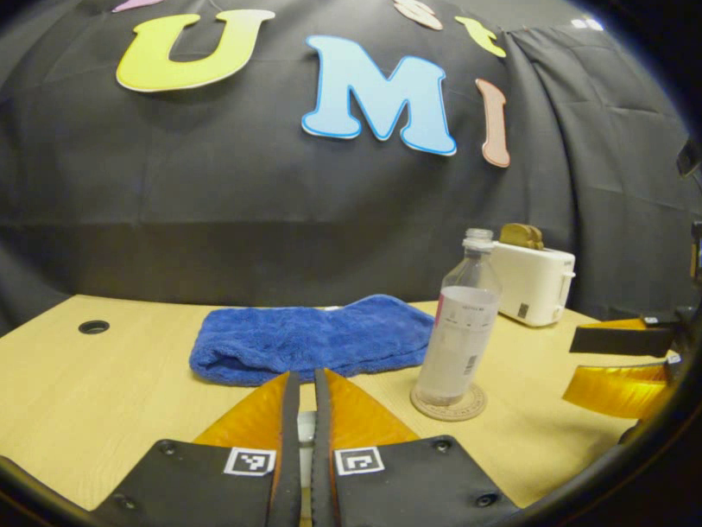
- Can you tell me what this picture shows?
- A gripper reaches over a wooden table holding a folded blue towel, a clear bottle on a round coaster and a white toaster, in front of a black curtain with colorful letters.
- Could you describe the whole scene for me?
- A light wooden table stands in front of a black curtain decorated with large colorful letters. On the table are a blue towel, a clear plastic bottle on a round coaster and a white toaster with bread in it. A gripper with orange and black fingers points in from the bottom, and another similar one is partly visible at the right.
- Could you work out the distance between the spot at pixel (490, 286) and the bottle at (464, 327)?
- The spot at pixel (490, 286) and the bottle at (464, 327) sit about 1.9in from each other.
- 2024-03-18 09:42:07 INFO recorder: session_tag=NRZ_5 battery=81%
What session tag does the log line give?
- NRZ_5
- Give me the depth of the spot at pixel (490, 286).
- The camera is separated from the spot at pixel (490, 286) by 9.2in.
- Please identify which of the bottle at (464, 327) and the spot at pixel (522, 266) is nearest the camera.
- Checking the bottle at (464, 327) against the spot at pixel (522, 266), the one with less depth is the bottle at (464, 327).
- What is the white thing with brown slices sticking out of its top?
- It is a toaster with slices of bread in it.
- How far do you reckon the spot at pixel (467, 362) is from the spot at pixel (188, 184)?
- distance from the spot at pixel (467, 362) to the spot at pixel (188, 184) is roughly 20.8in
